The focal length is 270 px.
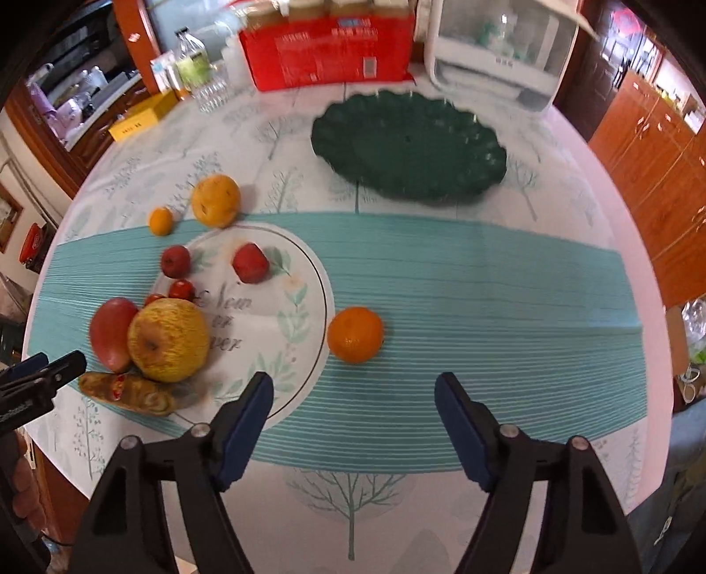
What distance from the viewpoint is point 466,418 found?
8.0 centimetres

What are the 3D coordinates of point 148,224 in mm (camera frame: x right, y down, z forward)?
(-263, -100, 259)

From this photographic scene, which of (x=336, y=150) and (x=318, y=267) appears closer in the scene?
(x=318, y=267)

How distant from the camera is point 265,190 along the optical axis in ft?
0.868

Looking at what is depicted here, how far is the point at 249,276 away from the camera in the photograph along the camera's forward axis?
205mm

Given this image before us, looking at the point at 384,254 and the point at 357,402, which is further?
the point at 384,254

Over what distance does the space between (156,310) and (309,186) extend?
19.3 centimetres

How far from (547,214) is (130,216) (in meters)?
0.549

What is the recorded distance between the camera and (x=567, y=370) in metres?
0.188

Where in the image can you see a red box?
(328, 48)

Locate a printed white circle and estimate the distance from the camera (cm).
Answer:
(264,318), 21.3 cm

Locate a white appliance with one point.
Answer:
(498, 44)

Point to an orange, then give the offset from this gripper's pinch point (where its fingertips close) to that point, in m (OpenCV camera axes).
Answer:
(355,335), offset (0.000, -0.016, 0.047)

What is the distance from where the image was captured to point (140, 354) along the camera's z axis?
5.91 inches

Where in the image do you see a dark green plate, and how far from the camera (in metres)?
[407,146], 0.277 metres

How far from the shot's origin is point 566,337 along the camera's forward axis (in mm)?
199

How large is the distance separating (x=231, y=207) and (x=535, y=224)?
0.322 meters

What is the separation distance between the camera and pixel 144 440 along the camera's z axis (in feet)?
0.561

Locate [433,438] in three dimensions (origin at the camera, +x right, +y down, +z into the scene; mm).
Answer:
(59, 100, 177)

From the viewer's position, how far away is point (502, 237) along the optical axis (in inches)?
9.38

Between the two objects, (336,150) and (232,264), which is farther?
(336,150)

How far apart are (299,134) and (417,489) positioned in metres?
0.408
